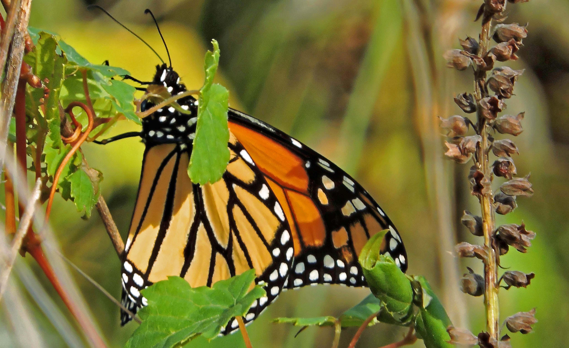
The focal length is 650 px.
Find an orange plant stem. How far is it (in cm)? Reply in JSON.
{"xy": [70, 152], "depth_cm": 12.6}
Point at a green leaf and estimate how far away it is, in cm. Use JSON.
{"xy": [210, 127], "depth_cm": 13.3}
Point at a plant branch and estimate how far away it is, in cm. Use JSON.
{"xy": [488, 195], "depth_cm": 11.7}
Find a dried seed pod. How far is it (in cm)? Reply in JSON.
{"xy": [514, 237], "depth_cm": 11.5}
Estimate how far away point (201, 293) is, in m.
0.135
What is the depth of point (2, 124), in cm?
10.9
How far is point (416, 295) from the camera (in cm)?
12.6
